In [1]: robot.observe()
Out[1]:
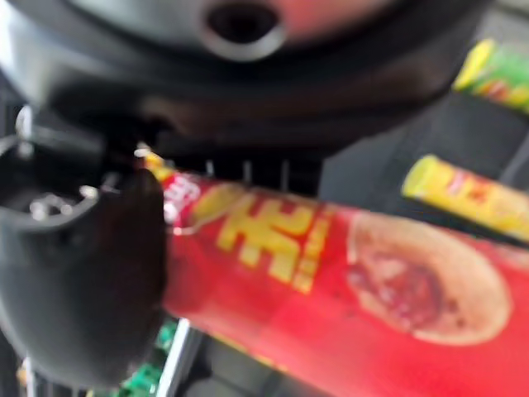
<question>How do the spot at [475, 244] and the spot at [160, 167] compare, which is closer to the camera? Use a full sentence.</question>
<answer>Of the spot at [475, 244] and the spot at [160, 167], nearest the camera position is the spot at [475, 244].</answer>
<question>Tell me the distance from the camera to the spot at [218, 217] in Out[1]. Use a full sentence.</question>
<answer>The spot at [218, 217] in Out[1] has a depth from the camera of 8.4 cm.</answer>
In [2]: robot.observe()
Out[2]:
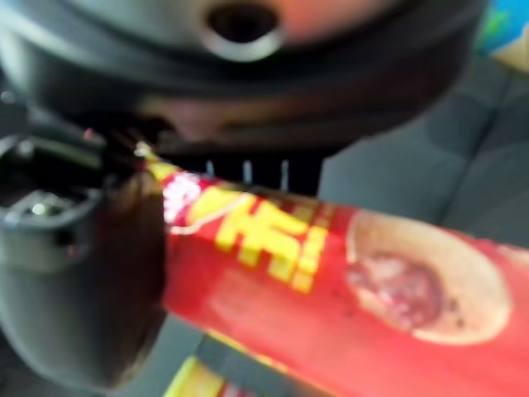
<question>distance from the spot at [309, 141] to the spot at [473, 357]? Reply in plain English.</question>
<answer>Straight-line distance, the spot at [309, 141] to the spot at [473, 357]: 6.9 cm.</answer>
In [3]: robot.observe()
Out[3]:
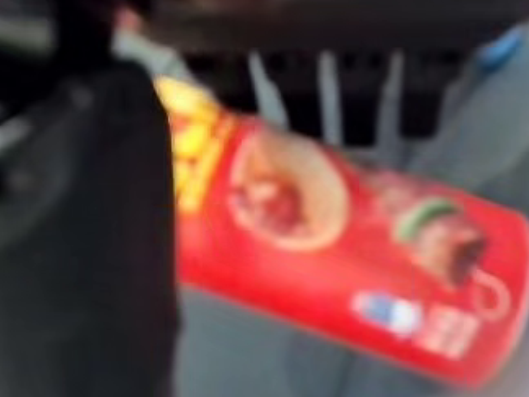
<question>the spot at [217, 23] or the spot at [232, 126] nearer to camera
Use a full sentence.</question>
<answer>In this photo, of the spot at [217, 23] and the spot at [232, 126], the one closer to the camera is the spot at [217, 23].</answer>
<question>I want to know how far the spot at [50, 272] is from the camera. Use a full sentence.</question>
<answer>From the viewpoint of this photo, the spot at [50, 272] is 6.9 cm away.</answer>
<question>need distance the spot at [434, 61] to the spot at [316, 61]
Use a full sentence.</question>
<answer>The vector from the spot at [434, 61] to the spot at [316, 61] has a length of 2.4 cm.</answer>
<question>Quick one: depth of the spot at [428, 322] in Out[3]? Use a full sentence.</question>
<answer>The distance between the camera and the spot at [428, 322] in Out[3] comes out to 11.6 cm.</answer>
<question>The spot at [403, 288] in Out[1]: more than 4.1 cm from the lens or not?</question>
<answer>Yes.</answer>
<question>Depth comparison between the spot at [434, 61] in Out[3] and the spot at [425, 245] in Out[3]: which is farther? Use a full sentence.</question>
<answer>In terms of distance to the camera, between the spot at [434, 61] in Out[3] and the spot at [425, 245] in Out[3] the larger belongs to the spot at [425, 245] in Out[3].</answer>
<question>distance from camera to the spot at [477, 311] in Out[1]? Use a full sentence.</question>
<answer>The distance from the camera to the spot at [477, 311] in Out[1] is 6.6 cm.</answer>
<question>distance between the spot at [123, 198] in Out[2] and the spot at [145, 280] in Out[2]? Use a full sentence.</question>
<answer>The distance from the spot at [123, 198] in Out[2] to the spot at [145, 280] in Out[2] is 2.8 cm.</answer>
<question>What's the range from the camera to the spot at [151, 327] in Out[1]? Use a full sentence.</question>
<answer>Relative to the camera, the spot at [151, 327] in Out[1] sits at a depth of 8.5 cm.</answer>
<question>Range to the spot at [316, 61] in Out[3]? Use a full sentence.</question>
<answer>The camera is separated from the spot at [316, 61] in Out[3] by 9.9 cm.</answer>
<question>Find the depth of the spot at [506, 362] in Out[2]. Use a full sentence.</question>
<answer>The camera sees the spot at [506, 362] in Out[2] at a depth of 6.1 cm.</answer>
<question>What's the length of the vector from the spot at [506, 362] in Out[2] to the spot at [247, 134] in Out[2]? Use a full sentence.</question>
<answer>The actual distance between the spot at [506, 362] in Out[2] and the spot at [247, 134] in Out[2] is close to 8.6 cm.</answer>
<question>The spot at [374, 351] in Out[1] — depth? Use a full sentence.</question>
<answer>The distance from the camera to the spot at [374, 351] in Out[1] is 7.0 cm.</answer>
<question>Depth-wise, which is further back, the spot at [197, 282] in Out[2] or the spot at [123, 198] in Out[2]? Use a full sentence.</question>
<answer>Between the spot at [197, 282] in Out[2] and the spot at [123, 198] in Out[2], the more distant from the lens is the spot at [197, 282] in Out[2].</answer>
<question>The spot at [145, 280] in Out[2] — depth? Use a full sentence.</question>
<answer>From the lens, the spot at [145, 280] in Out[2] is about 7.5 cm away.</answer>
